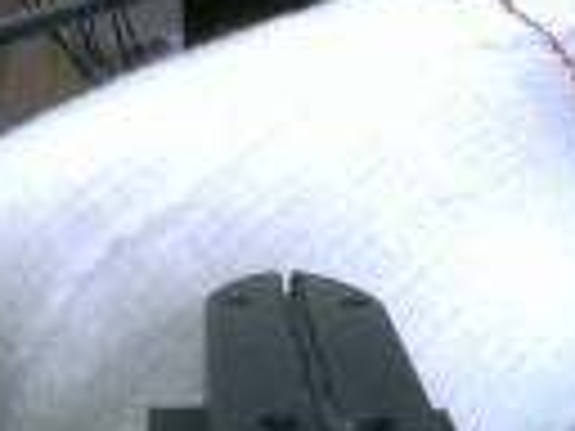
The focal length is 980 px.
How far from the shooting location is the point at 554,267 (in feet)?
0.432

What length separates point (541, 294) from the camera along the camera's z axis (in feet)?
0.419

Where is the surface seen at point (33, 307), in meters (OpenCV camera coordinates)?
(-0.026, 0.009, 0.098)

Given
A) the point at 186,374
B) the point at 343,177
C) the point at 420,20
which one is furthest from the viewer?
the point at 420,20

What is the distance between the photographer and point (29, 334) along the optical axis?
9.7cm

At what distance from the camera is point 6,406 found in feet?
0.320

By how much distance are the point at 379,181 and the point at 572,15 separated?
0.177ft

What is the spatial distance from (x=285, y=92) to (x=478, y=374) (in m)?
0.043

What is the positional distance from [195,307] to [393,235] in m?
0.029

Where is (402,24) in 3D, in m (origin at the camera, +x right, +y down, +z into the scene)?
(0.016, -0.027, 0.146)

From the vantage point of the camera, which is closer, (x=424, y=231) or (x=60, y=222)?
(x=60, y=222)

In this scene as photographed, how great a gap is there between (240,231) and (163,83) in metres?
0.024

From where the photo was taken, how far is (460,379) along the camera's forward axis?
115mm

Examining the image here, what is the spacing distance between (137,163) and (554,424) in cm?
5.9

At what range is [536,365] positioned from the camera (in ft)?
0.399

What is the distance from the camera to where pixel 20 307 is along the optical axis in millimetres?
97

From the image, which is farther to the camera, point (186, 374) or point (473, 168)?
point (473, 168)

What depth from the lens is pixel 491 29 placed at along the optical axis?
15.2cm

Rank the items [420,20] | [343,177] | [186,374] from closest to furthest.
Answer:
[186,374]
[343,177]
[420,20]

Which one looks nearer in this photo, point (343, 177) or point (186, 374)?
point (186, 374)

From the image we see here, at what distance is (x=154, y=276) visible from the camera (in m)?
0.105

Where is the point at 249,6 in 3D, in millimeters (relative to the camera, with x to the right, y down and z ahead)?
(-66, -329, 1585)

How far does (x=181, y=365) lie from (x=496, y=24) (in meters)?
0.079
